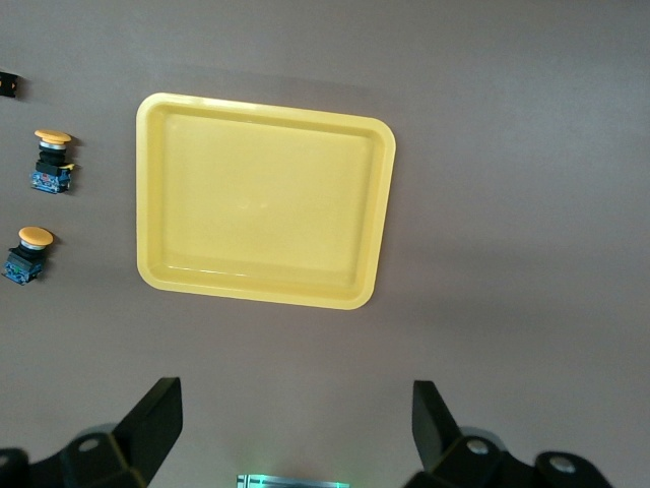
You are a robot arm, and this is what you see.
Can you tell how far the yellow tray at [264, 111] is from the camera? If it isn't there, say "null".
Answer: 50.2 centimetres
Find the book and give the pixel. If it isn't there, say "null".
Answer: null
